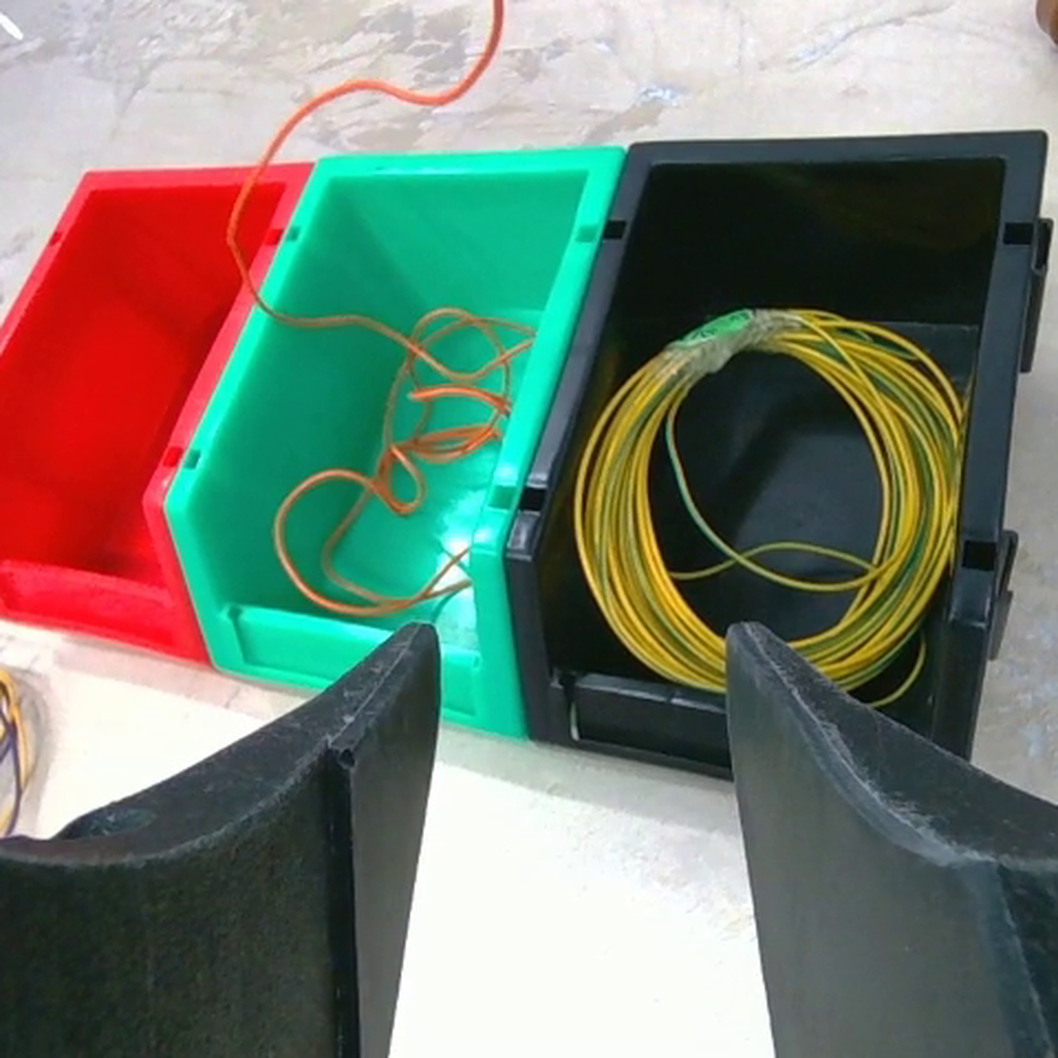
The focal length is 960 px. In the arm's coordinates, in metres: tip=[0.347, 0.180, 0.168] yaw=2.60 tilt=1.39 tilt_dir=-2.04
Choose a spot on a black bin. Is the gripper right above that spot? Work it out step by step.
Black bin: at (887, 230)
Where the gripper would land: (764, 828)
Error right in the image ~ 0.061 m
Error up in the image ~ 0.164 m
Image right, in the arm's axes = (cos(yaw), sin(yaw)) = (cos(2.60), sin(2.60)) = (-0.857, 0.516)
Image up, in the arm's axes = (-sin(yaw), cos(yaw)) = (-0.516, -0.857)
Move = error right * image right + error up * image up = 0.061 * (-0.857, 0.516) + 0.164 * (-0.516, -0.857) = (-0.137, -0.109) m
Target = tip + move = (0.347, 0.180) + (-0.137, -0.109) = (0.210, 0.071) m
Distance to move = sqrt((-0.137)**2 + (-0.109)**2) = 0.175 m
Lined up (within 0.02 m)? 0.175 >= 0.02, so no
